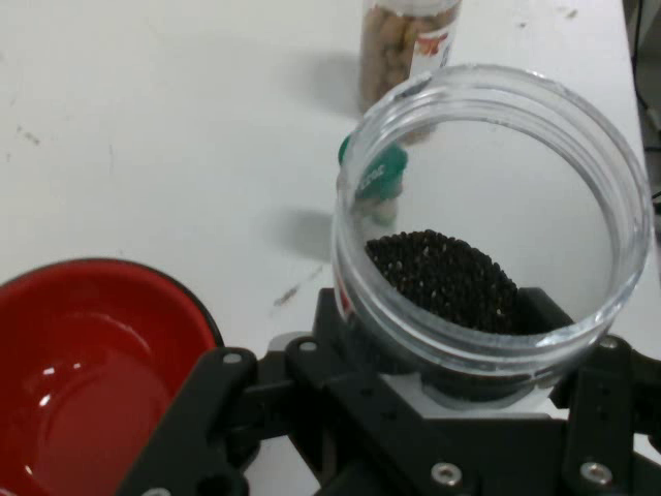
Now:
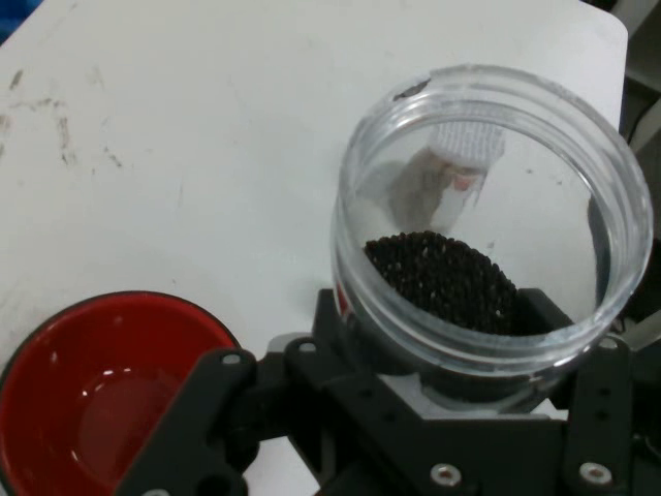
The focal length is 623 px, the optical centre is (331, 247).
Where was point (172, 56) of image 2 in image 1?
[75, 14]
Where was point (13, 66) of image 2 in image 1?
out of view
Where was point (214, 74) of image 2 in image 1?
[124, 20]
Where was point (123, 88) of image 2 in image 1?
[27, 61]
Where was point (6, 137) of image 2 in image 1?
out of view
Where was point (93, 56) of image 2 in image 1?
out of view
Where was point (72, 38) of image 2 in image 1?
out of view
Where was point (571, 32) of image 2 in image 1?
out of view
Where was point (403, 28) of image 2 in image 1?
out of view
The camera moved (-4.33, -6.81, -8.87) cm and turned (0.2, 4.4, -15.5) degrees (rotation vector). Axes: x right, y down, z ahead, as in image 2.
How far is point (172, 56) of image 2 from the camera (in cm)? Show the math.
Same point in image 1: (75, 14)
Lens distortion: small
Corrected for the turn = (75, 14) rotated by (-0.2, -4.4, 15.5) degrees = (93, -59)
Disparity in y = -59 − 56 = -115 px
Pixels from centre = -59 − 247 = -306 px
Depth = (focal length × move down − pixels from centre × move ahead) / disparity = (623 × (-6.81) − (-306) × (-8.87)) / (-115) = (-4242.63 − 2714.22) / (-115) = -6956.85 / (-115) = 60.5 cm
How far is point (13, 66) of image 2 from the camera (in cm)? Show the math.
Same point in image 1: out of view, so can't triangulate
Estimated depth ≈ 56.8 cm
